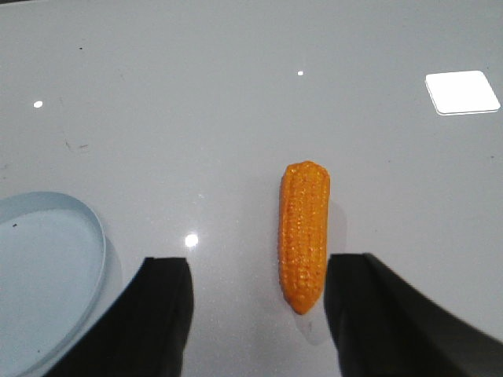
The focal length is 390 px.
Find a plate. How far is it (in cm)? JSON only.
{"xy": [53, 245], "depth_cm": 38.0}
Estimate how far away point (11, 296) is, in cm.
35.0
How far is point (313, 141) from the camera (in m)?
0.431
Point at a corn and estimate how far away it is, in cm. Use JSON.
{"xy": [306, 180], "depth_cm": 34.8}
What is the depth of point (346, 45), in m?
0.534
